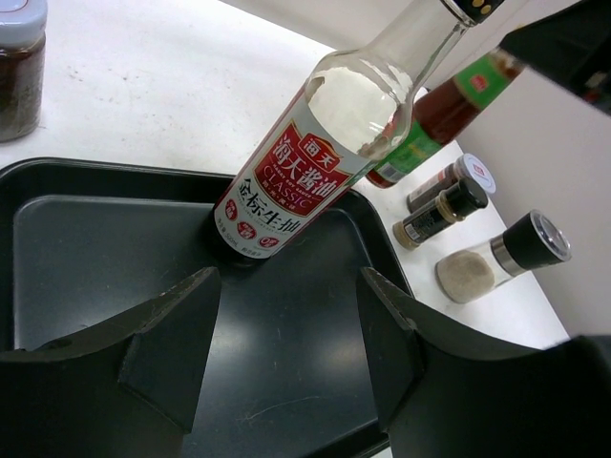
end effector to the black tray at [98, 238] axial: 0.079 metres
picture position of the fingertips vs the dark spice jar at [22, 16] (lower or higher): Lower
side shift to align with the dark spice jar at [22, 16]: Left: 0.143 metres
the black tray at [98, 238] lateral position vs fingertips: Left: 0.134 metres
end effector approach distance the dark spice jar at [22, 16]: 0.133 metres
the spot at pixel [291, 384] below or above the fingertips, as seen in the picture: Below
